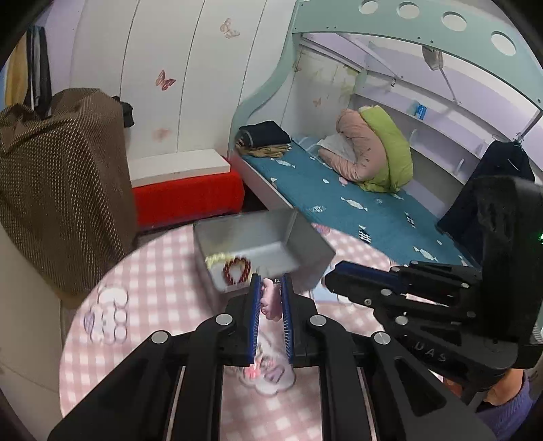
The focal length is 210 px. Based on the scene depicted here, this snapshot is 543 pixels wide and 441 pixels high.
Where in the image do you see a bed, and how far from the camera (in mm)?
(339,197), 1145 mm

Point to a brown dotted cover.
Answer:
[61,190]

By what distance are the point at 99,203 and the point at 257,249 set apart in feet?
1.757

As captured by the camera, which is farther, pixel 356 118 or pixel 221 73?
pixel 356 118

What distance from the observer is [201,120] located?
1227 mm

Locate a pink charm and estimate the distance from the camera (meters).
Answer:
[270, 300], 0.117 meters

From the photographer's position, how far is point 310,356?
6.5 centimetres

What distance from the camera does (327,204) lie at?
1053mm

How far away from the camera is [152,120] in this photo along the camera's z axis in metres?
1.033

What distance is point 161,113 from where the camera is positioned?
3.403 feet

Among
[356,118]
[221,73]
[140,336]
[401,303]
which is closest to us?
[401,303]

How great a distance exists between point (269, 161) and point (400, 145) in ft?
3.149

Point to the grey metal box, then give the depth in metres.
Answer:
[299, 244], 0.301 metres

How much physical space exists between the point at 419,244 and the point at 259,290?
120.7 cm

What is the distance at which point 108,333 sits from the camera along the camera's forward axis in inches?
6.18

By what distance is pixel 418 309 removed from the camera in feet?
0.303

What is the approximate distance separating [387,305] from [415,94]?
197.7 cm

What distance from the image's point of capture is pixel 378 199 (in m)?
1.269

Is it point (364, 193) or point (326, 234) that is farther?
point (364, 193)

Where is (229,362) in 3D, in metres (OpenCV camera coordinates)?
(-0.016, 0.051, 0.066)

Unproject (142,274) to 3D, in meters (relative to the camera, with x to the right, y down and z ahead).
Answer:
(-0.170, 0.062, 0.230)
